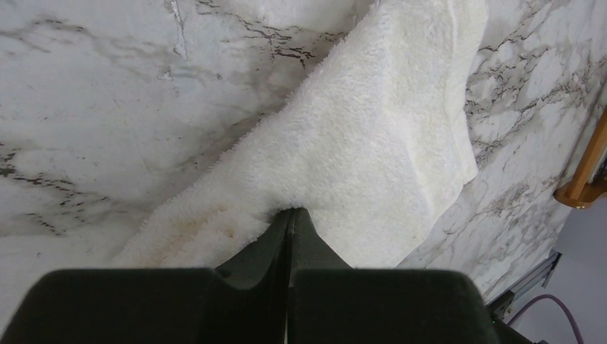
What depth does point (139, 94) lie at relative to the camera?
0.319 feet

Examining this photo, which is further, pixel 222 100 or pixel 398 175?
pixel 398 175

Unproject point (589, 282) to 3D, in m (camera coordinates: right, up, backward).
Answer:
(0.567, -0.214, -0.616)

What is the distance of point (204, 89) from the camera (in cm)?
10.8

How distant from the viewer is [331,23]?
0.13 m

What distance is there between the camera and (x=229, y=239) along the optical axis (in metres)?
0.12

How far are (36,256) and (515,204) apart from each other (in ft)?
1.41

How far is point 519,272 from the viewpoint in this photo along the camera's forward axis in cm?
52.6

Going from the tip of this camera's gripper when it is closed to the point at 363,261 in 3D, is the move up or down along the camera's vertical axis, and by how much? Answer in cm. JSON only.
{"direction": "down", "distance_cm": 3.3}

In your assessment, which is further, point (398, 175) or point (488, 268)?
point (488, 268)

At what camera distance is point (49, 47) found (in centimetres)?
8.1

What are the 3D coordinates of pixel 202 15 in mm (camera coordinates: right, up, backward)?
(-33, 52, -99)

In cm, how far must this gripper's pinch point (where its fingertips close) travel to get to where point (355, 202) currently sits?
3.3

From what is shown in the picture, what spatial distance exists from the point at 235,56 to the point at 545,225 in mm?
588

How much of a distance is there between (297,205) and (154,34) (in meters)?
0.08

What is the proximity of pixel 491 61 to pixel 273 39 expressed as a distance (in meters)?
0.17

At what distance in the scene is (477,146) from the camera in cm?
24.8

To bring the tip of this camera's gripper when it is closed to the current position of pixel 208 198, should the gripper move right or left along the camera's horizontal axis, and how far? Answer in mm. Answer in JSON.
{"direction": "left", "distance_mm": 30}

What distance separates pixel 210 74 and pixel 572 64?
0.36 m

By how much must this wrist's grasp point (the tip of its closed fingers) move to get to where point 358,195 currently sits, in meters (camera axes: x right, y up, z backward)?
(0.033, 0.009, -0.005)

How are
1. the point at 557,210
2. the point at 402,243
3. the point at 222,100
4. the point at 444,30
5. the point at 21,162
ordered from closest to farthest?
the point at 21,162 → the point at 222,100 → the point at 444,30 → the point at 402,243 → the point at 557,210

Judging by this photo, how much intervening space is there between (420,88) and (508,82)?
0.456 ft

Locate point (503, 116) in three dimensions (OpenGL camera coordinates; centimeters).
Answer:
(16.4, 4.9, -25.5)

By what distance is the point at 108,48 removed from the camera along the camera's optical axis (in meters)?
0.09

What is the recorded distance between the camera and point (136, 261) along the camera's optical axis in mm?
113

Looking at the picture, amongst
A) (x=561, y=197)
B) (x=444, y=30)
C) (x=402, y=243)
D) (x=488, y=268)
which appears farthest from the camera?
(x=561, y=197)

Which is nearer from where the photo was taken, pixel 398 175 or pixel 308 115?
pixel 308 115
